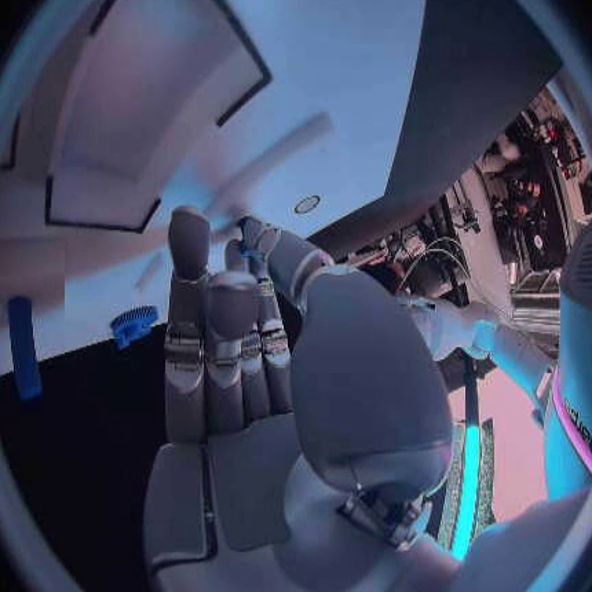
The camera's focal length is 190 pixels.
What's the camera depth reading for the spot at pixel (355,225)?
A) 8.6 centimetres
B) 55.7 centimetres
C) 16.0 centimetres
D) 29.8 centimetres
D
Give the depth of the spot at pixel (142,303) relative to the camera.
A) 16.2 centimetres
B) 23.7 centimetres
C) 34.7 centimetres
A
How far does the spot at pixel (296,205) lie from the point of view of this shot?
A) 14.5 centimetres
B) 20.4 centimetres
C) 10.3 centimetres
A
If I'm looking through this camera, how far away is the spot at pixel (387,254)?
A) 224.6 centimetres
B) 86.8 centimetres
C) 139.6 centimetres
C
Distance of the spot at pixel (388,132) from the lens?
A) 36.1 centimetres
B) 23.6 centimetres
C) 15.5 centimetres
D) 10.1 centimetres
D
